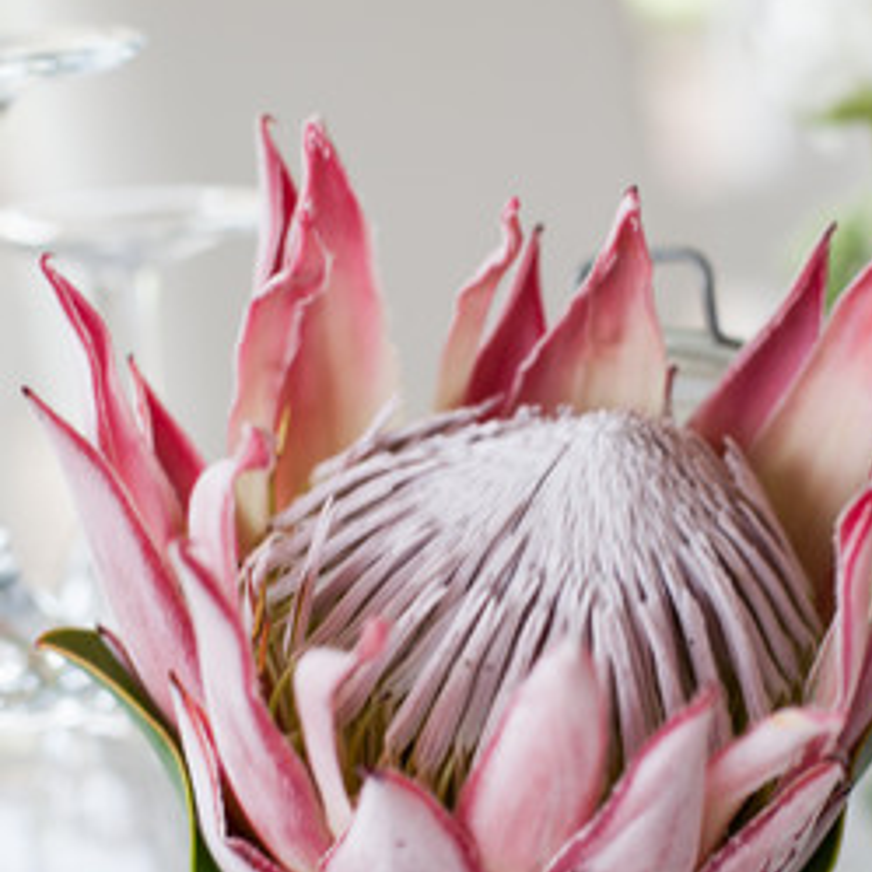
Query: The pink protea petal at (842, 400) from the flower arrangement at (530, 607), distance? In inches, please. Number only.
Result: 3.3
Query: how far the spot at pixel (506, 866) from the protea flower center at (534, 579)
In inches, please. Number only.
Result: 2.2
Query: please estimate depth for the flower arrangement at (530, 607)
In inches, please. Number only.
Result: 25.9
Query: At what distance from the camera does the spot at pixel (754, 443) appear? In inches, please. Number only.
Result: 28.0
